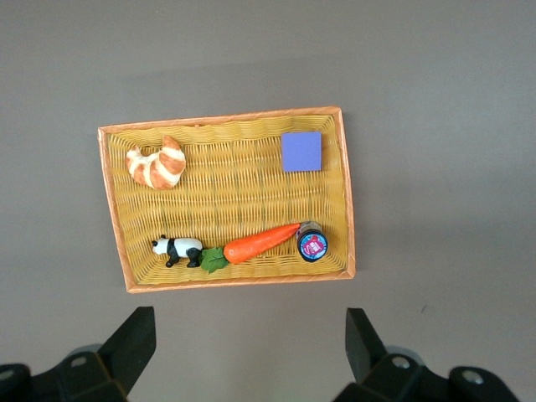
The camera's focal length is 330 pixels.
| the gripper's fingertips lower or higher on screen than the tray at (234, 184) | Lower. |
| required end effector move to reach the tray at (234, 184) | 0.05 metres left, then 0.06 metres up, then 0.43 metres forward. |
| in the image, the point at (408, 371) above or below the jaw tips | Below. |
